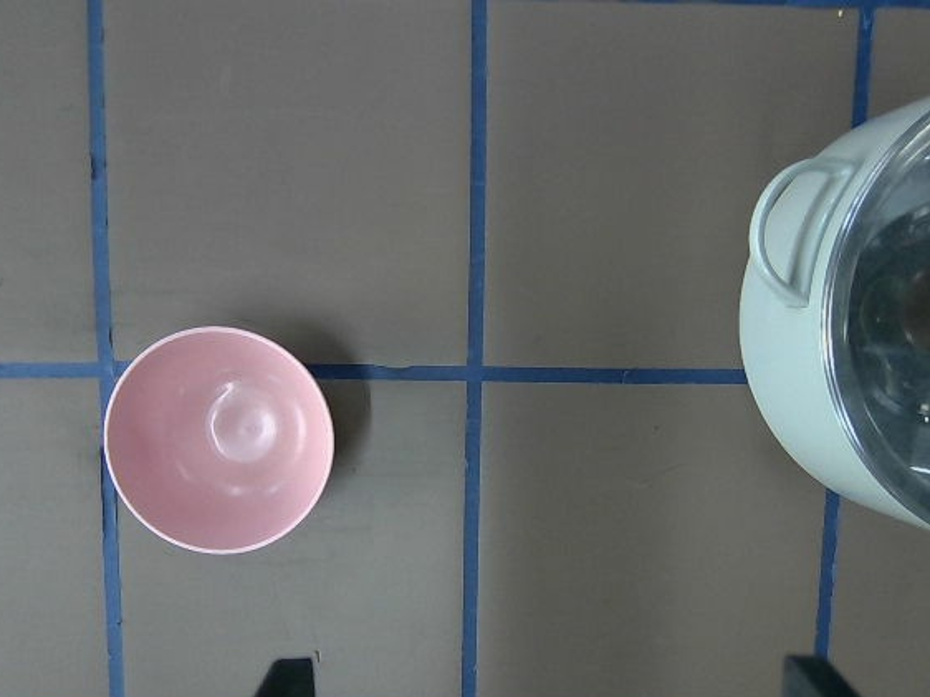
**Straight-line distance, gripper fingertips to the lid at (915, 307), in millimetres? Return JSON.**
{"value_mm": 400}

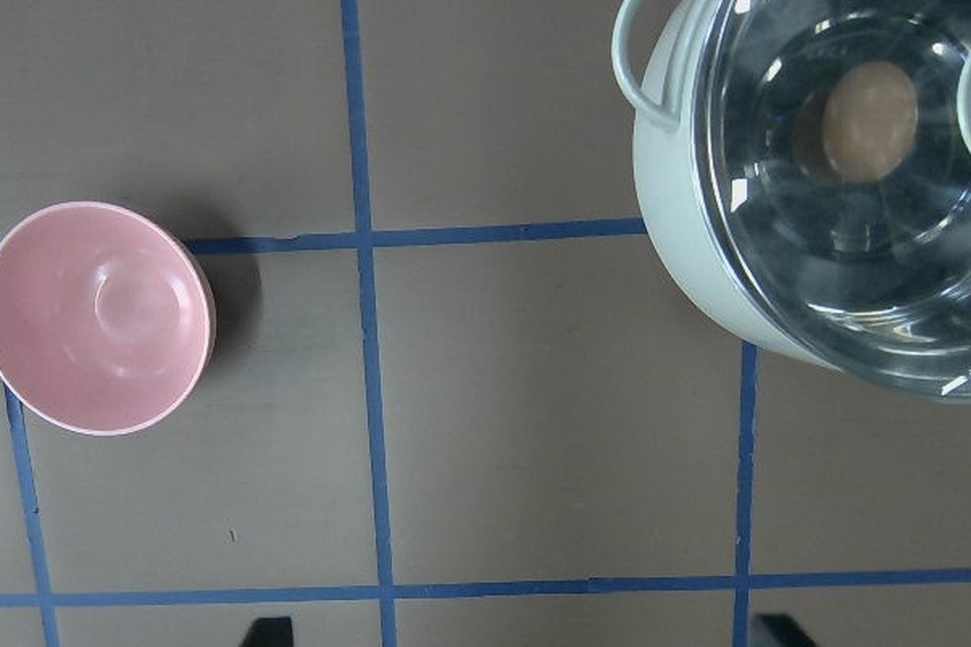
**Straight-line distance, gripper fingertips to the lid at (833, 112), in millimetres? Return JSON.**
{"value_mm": 362}

